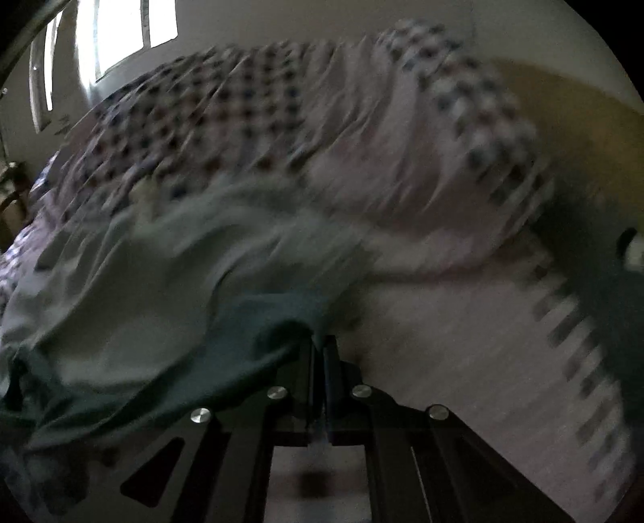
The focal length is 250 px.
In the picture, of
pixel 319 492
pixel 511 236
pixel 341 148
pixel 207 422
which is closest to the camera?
pixel 207 422

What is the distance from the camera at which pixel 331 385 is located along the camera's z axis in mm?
81

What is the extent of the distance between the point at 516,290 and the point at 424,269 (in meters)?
0.144

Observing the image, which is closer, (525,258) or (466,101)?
(466,101)

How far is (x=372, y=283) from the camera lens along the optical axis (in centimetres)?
26.6

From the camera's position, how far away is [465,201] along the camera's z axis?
265 mm

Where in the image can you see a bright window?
[133, 28]

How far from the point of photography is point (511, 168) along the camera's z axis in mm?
220

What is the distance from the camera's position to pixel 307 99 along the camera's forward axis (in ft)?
1.249

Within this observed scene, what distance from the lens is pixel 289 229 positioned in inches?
7.41

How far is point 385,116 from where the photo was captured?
11.93 inches

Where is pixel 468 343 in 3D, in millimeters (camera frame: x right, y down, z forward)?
(148, 63, 207)

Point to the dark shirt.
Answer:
(257, 322)

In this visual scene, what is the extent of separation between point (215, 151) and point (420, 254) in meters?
0.332

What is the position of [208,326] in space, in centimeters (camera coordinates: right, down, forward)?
(-9.7, 4.1, 20.3)

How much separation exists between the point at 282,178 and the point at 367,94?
220 mm

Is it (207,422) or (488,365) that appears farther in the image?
(488,365)

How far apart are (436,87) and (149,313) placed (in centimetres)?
44.9

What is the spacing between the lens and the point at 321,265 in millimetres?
171
